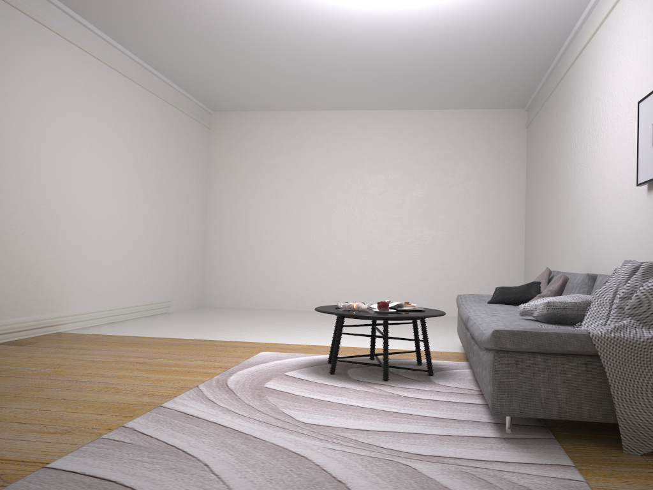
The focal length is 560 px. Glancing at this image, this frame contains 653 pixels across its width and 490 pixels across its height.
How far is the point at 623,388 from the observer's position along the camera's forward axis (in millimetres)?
2417

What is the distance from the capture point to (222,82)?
779 centimetres

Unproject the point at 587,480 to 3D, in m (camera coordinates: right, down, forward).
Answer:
(0.88, 0.86, 2.08)

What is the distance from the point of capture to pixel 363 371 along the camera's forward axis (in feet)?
13.1

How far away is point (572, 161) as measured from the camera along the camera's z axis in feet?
19.1

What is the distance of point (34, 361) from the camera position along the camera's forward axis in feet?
13.3

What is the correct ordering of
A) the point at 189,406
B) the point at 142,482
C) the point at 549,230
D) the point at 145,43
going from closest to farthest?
1. the point at 142,482
2. the point at 189,406
3. the point at 145,43
4. the point at 549,230

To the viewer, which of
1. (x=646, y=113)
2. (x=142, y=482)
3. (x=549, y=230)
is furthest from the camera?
(x=549, y=230)

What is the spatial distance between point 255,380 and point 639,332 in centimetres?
222

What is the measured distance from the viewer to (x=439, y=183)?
8796 mm

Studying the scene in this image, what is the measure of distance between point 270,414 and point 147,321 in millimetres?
4514

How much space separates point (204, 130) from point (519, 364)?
25.1ft

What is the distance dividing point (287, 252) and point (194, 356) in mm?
4694

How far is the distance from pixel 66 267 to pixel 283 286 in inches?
151

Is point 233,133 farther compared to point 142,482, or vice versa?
point 233,133

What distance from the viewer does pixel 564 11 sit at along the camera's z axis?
534 centimetres

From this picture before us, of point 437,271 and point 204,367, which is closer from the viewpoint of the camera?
point 204,367

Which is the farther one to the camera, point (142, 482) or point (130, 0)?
point (130, 0)

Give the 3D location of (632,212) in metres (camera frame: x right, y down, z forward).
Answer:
(2.04, -0.24, 4.06)

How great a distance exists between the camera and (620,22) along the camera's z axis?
4431mm

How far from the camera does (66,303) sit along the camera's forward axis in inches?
226

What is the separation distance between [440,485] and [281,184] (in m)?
7.54

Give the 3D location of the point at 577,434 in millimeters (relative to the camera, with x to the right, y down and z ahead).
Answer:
(1071, 887, 2649)
